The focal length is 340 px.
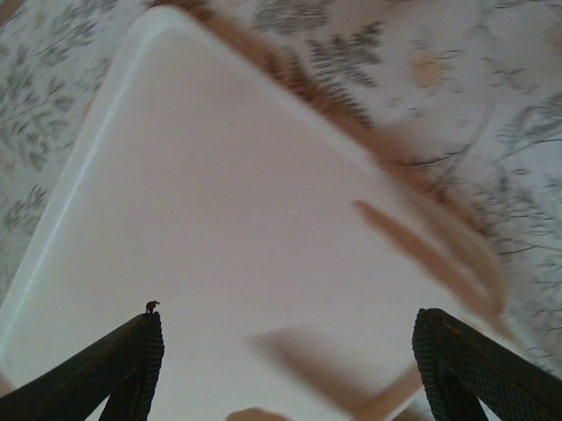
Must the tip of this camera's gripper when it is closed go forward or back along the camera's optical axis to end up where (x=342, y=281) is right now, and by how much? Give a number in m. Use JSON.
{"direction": "forward", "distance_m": 0.093}

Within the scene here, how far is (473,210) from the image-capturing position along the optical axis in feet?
0.532

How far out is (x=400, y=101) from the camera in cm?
17.1

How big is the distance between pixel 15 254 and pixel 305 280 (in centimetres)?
28.5

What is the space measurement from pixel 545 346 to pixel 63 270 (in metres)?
0.329

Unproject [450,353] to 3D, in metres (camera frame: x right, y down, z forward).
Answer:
(0.038, 0.032, 0.078)

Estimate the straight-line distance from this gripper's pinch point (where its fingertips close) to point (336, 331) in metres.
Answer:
0.107

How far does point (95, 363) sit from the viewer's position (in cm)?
6.6

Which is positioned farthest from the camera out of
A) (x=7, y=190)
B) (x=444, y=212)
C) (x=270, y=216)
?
(x=7, y=190)

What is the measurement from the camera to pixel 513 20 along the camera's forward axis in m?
0.150

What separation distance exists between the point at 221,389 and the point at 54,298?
172 mm

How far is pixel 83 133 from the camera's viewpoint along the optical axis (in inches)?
9.67

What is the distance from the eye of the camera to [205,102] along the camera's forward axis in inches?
8.39

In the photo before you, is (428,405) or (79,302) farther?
(79,302)

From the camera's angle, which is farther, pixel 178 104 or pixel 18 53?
pixel 18 53

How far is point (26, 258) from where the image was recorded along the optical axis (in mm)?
290

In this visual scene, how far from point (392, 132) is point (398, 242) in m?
0.057

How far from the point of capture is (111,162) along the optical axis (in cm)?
24.9

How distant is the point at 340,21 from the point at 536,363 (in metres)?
0.194

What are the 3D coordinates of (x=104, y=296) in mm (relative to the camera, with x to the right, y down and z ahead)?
(-140, 65, 266)

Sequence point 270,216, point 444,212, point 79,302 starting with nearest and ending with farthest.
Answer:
point 444,212 < point 270,216 < point 79,302

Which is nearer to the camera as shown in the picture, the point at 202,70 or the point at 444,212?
the point at 444,212

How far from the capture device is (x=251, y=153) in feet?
0.669

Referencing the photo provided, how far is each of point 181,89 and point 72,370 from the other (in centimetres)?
19.2

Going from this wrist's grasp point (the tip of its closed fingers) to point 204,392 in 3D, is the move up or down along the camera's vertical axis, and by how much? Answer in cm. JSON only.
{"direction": "down", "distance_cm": 9.2}

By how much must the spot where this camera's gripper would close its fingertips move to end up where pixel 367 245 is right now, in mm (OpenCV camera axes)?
(43, -15, 86)

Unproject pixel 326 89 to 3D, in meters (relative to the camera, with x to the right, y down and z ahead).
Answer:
(0.024, -0.068, 0.185)
